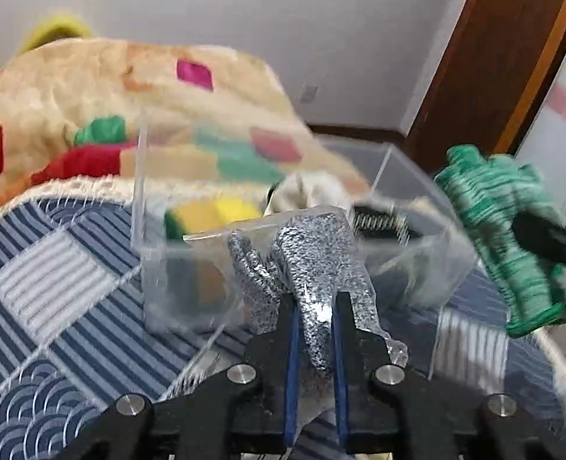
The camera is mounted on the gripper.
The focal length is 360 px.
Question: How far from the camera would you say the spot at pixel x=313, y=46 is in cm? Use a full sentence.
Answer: The estimated depth of the spot at pixel x=313, y=46 from the camera is 165.4cm.

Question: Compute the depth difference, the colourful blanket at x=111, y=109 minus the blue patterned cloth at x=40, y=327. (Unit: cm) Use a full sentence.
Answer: How much farther the colourful blanket at x=111, y=109 is than the blue patterned cloth at x=40, y=327 from the camera: 37.0cm.

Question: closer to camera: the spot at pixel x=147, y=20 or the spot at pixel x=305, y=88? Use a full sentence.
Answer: Checking the spot at pixel x=147, y=20 against the spot at pixel x=305, y=88, the one with less depth is the spot at pixel x=147, y=20.

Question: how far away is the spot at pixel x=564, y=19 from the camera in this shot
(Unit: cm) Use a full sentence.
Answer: The distance between the lens and the spot at pixel x=564, y=19 is 81.0cm.

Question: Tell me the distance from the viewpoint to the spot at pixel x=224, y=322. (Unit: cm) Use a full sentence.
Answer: The spot at pixel x=224, y=322 is at a depth of 22.4cm.

